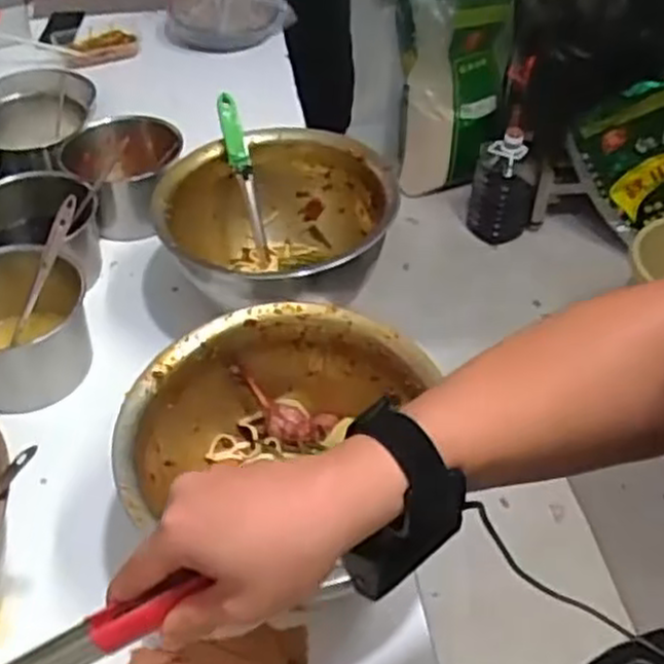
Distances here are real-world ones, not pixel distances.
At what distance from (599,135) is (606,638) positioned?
1295 millimetres

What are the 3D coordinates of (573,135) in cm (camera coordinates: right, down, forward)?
(66.8, -55.3, 221.2)

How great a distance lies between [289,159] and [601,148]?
1396 millimetres

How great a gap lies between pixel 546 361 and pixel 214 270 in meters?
0.465

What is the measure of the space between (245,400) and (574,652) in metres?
0.922

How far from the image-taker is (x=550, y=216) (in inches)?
91.68

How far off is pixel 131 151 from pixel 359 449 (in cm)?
86.2

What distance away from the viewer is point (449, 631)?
1.384m

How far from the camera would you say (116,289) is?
1.013m

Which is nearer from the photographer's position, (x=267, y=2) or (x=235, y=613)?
(x=235, y=613)

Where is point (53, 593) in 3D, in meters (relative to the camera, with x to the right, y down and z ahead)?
(-0.260, 0.244, 0.716)

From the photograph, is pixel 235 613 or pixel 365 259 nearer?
pixel 235 613

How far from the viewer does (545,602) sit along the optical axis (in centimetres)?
139.1

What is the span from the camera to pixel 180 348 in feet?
2.410

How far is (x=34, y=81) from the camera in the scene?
4.281 ft

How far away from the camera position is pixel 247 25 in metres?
1.472

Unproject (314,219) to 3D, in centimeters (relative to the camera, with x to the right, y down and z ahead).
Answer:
(-2.7, -15.6, 106.7)

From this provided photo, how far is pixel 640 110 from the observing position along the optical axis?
2058mm

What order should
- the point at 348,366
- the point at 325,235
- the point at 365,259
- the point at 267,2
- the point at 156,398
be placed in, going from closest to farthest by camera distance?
1. the point at 156,398
2. the point at 348,366
3. the point at 365,259
4. the point at 325,235
5. the point at 267,2

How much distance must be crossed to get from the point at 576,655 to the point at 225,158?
105.1 centimetres

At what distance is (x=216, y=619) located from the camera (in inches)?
15.29

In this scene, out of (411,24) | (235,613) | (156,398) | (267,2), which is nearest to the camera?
(235,613)

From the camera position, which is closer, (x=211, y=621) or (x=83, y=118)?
(x=211, y=621)
